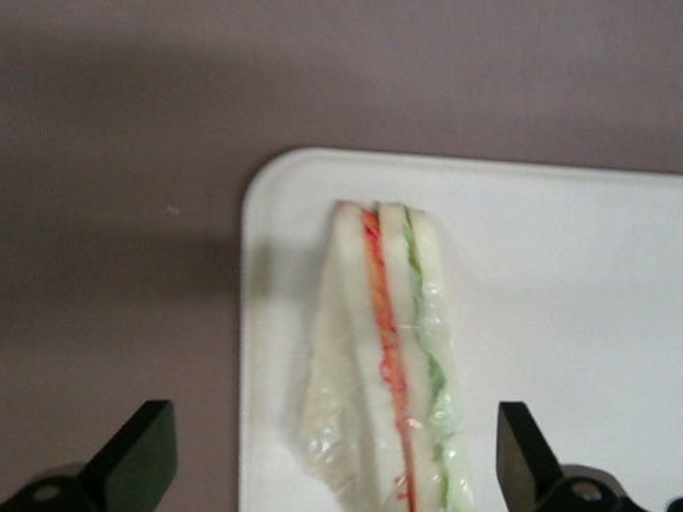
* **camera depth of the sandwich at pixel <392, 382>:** 235 millimeters
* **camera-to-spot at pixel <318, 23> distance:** 243 millimeters
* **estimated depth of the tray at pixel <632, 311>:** 308 millimeters
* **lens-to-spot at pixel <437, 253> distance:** 284 millimeters
